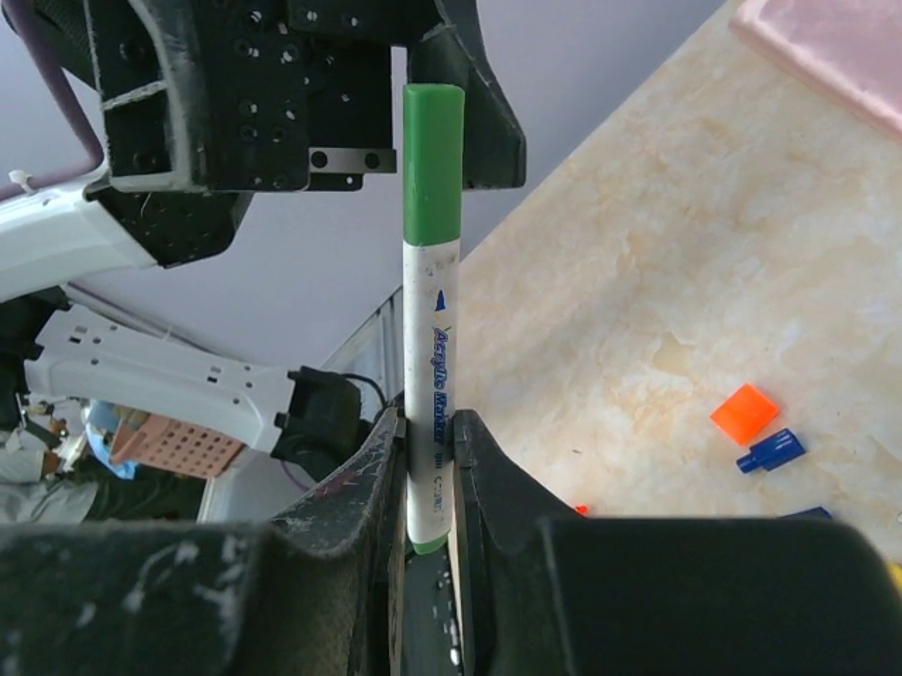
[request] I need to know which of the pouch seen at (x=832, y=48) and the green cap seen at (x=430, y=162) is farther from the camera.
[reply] The pouch is further away.
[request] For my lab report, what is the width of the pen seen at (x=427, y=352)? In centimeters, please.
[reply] Maybe 1.2 centimeters.
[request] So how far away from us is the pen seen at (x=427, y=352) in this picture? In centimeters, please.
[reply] Roughly 12.6 centimeters from the viewpoint.
